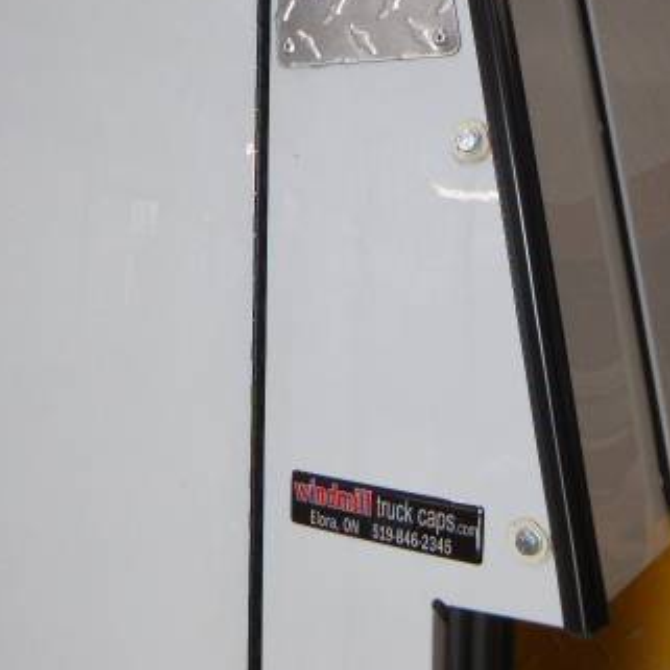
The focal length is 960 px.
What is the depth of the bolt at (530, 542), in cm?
49.6
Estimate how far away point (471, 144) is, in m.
0.513
